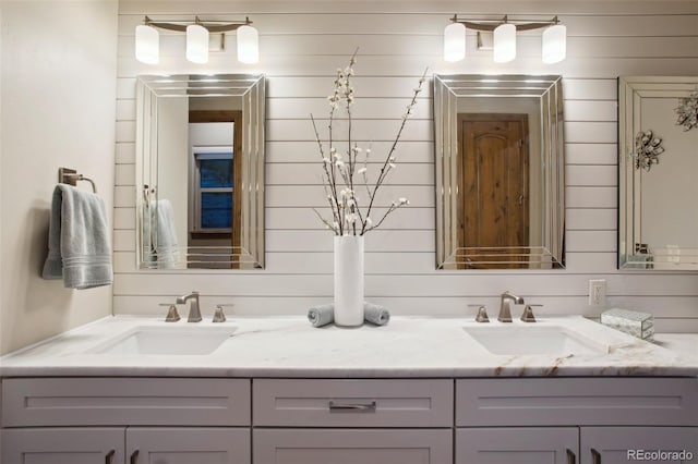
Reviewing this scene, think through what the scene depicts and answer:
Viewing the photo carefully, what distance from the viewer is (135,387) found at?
0.97m

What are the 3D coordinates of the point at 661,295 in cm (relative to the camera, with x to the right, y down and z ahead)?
(140, 29, 152)

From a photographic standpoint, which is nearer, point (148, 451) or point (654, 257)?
point (148, 451)

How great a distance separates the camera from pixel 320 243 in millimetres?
1538

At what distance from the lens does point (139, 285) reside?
1535 millimetres

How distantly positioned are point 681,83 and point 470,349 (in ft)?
5.11

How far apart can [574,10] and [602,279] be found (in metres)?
1.23

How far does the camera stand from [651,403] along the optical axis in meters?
0.99

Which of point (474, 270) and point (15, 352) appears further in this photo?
point (474, 270)

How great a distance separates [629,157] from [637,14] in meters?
0.66

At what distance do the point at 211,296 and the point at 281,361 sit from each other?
0.68 meters

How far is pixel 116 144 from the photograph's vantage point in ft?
5.04

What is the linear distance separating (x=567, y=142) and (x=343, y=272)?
118 cm

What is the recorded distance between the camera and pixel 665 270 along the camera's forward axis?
59.3 inches

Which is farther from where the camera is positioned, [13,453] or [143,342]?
[143,342]

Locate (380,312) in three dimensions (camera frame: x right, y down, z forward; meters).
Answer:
(0.12, 0.32, 1.36)

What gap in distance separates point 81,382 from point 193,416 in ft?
1.10

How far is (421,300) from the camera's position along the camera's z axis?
5.02 feet

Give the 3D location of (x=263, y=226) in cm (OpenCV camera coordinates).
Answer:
(-38, -3, 152)

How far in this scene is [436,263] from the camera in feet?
5.00

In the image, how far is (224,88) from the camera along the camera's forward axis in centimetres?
153
